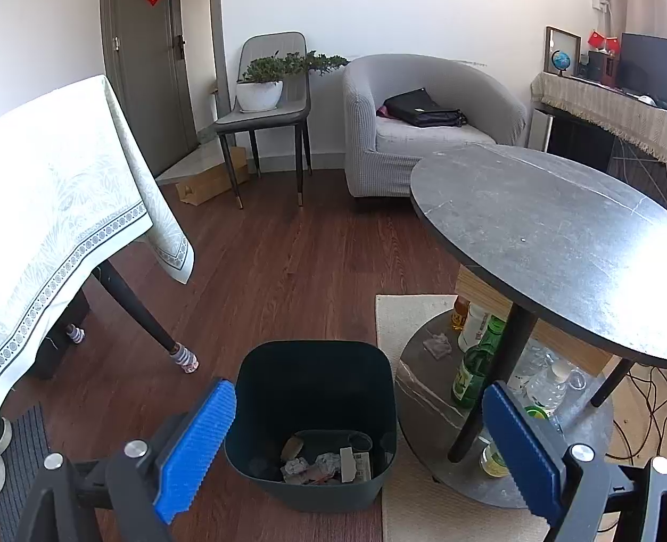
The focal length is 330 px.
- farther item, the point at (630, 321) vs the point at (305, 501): point at (305, 501)
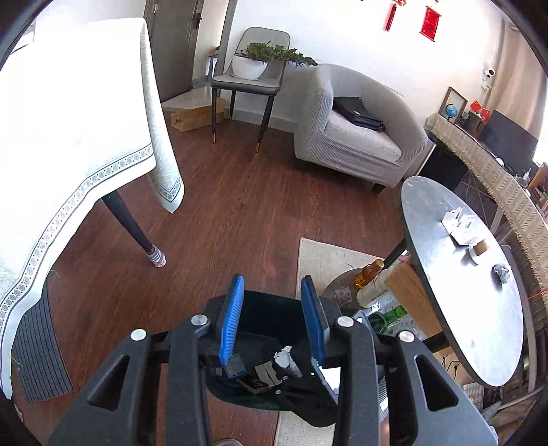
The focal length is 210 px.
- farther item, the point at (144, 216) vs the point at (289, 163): point at (289, 163)
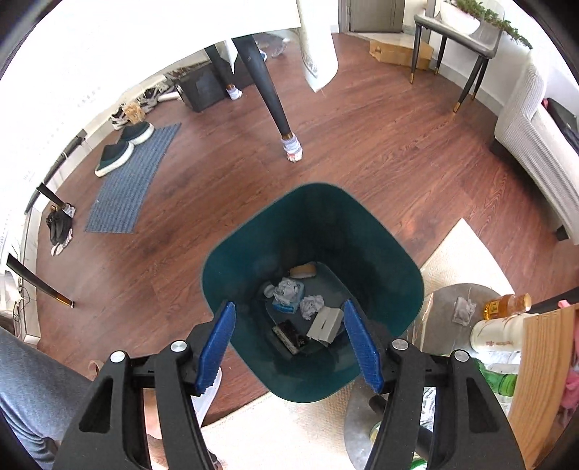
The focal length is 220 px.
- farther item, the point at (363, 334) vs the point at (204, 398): point at (204, 398)
